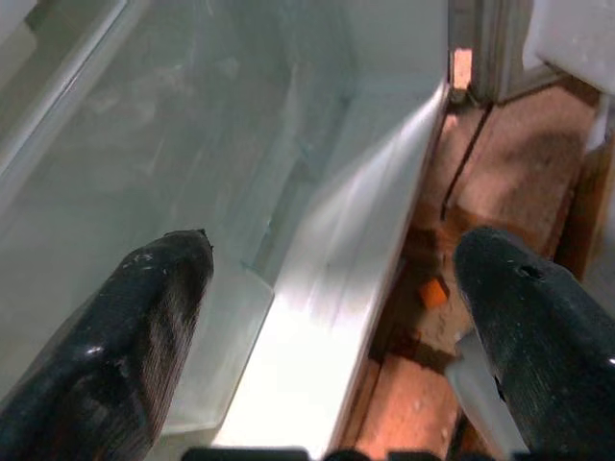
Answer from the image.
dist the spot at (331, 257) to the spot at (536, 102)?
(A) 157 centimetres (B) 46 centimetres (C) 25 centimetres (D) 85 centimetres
C
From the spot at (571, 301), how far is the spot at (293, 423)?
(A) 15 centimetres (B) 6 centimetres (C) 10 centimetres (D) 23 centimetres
D
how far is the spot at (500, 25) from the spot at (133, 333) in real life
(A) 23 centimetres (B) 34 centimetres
B
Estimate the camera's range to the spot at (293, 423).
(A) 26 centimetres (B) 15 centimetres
A
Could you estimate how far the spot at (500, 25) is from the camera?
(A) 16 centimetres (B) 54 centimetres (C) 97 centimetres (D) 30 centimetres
D
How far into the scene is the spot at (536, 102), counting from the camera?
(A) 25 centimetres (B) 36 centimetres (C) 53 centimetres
B
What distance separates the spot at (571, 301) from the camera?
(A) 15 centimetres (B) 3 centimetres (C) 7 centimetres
C
